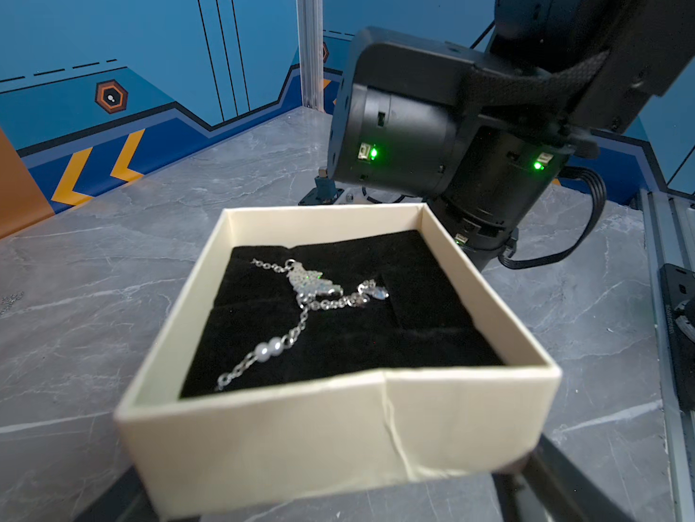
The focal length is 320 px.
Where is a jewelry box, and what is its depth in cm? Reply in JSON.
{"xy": [301, 441], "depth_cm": 5.9}
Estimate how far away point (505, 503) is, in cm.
8.5
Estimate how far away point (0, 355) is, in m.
0.293
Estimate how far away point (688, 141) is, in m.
0.505
